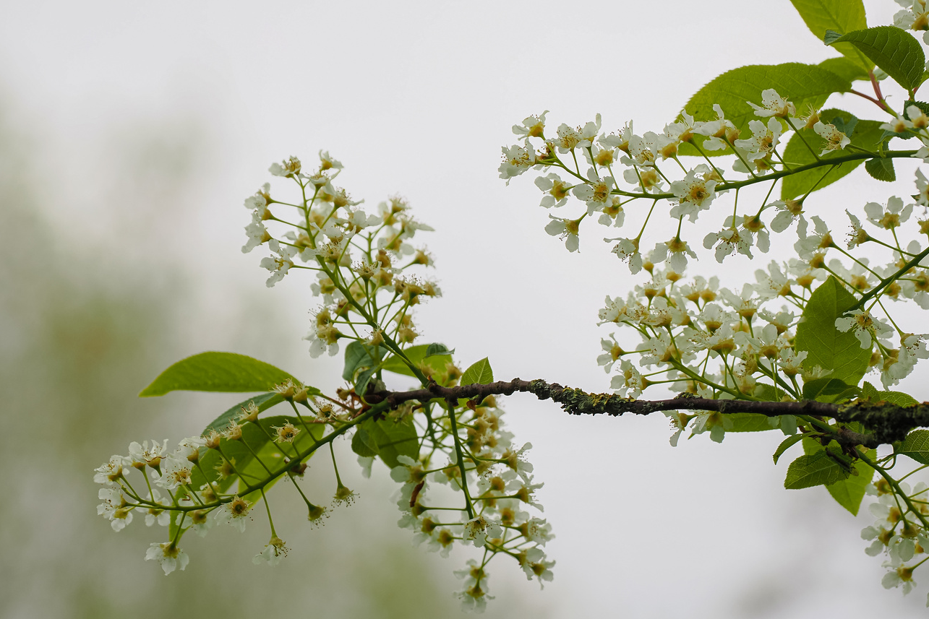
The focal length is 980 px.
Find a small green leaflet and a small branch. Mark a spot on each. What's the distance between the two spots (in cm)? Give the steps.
Small green leaflet: pixel (752, 88), depth ≈ 32.6 cm
Small branch: pixel (614, 404), depth ≈ 28.7 cm
Gap across the image ≈ 11.4 cm
Depth gap = 32.6 − 28.7 = 3.9 cm
Straight-line distance = √(gap across the image² + depth gap²) = √(11.4² + 3.9²) = 12.0 cm
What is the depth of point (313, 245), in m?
0.321
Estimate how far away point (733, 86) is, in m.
0.324
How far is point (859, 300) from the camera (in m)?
0.299
